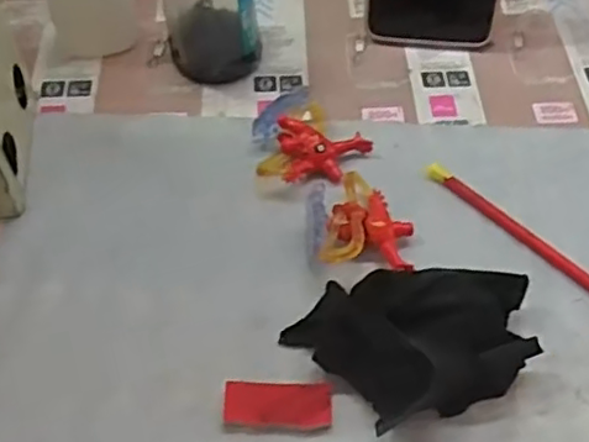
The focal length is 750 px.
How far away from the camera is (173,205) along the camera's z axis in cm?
37.1

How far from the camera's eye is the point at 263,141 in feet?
1.300

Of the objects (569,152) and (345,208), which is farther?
(569,152)

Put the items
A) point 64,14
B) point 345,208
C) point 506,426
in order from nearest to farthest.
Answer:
point 506,426, point 345,208, point 64,14

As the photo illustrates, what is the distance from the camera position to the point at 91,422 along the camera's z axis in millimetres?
302

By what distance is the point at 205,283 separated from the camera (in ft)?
1.127

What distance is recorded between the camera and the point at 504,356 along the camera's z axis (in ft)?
0.965

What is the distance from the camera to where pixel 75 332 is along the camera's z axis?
0.326 metres

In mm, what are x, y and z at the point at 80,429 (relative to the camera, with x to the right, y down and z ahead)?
(-84, 82, 301)

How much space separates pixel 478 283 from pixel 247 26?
0.184 metres

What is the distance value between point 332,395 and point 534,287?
106mm

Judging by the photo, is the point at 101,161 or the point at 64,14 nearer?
the point at 101,161

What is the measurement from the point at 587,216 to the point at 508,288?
7.9 centimetres

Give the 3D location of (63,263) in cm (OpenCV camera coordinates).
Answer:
(-10.6, 2.0, 35.0)

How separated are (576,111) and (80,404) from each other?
29.5 cm

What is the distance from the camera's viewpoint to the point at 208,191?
14.85 inches

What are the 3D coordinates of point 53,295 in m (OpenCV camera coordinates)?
(-0.107, 0.033, 0.340)

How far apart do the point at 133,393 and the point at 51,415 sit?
0.108 ft

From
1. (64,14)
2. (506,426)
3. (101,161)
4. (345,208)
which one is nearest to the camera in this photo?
(506,426)

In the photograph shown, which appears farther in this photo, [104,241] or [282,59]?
[282,59]

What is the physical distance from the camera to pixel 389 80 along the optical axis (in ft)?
1.401

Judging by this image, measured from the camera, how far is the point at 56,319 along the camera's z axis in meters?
0.331

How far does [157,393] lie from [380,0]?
33.9cm
